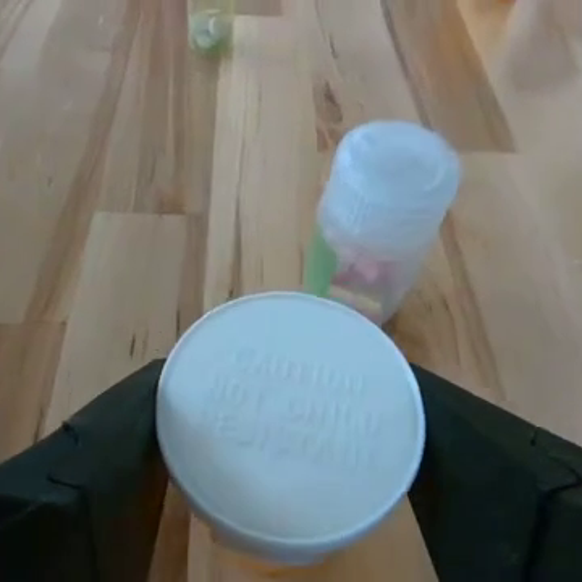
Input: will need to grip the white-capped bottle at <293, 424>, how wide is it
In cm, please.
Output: About 4.4 centimeters.
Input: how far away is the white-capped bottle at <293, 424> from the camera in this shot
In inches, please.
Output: It's roughly 3.3 inches from the lens.
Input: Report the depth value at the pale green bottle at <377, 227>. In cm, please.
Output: Approximately 13.0 centimeters.
